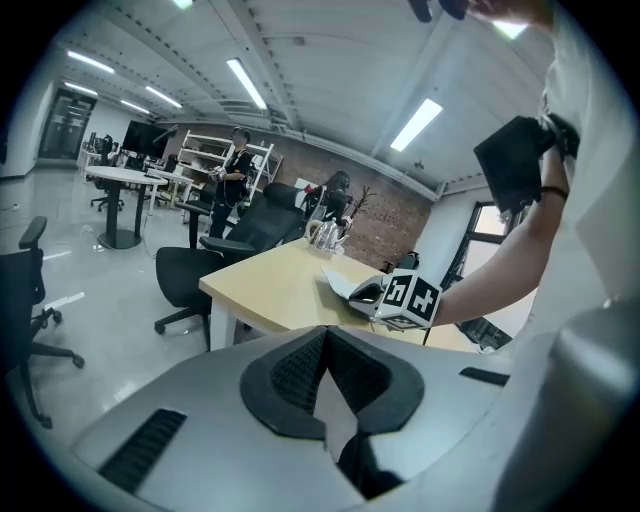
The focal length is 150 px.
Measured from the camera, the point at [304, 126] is 115 inches away.
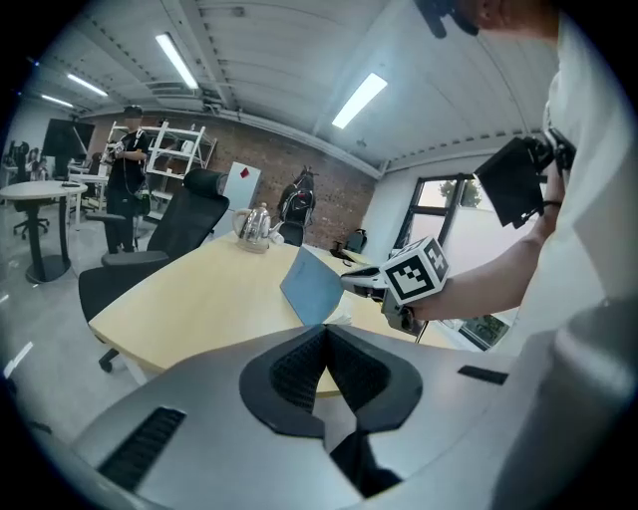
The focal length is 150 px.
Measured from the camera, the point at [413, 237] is 101 inches away.
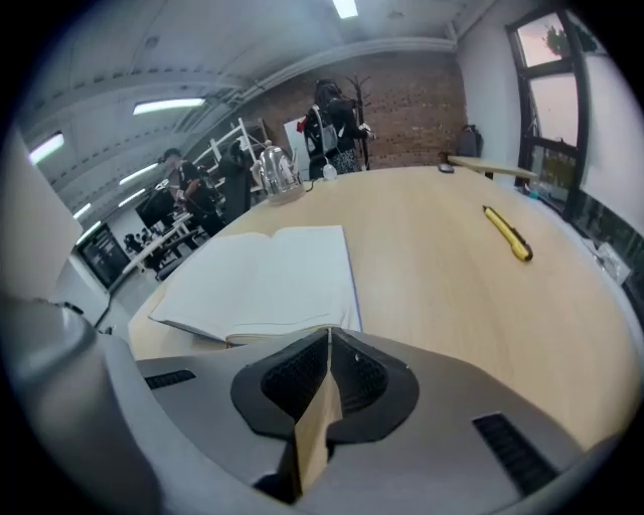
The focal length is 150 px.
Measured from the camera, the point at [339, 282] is 7 inches away.
